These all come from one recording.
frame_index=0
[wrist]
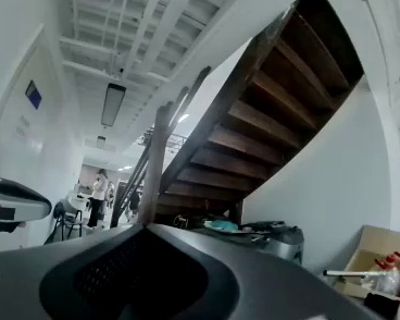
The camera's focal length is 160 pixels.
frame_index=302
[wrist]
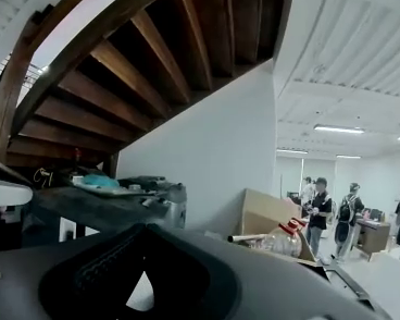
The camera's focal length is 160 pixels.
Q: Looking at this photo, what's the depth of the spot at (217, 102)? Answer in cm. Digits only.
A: 171.8
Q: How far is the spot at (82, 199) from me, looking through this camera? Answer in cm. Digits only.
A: 52.1
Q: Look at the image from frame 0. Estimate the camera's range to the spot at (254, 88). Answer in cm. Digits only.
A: 117.6
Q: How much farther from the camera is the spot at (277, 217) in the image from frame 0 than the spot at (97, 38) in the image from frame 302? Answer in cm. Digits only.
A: 144.2
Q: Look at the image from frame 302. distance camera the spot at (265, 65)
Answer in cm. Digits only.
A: 168.7
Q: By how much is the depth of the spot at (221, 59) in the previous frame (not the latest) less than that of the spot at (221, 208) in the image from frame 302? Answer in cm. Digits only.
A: 48.1
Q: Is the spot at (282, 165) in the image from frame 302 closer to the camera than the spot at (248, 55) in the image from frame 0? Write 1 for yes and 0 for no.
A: 0
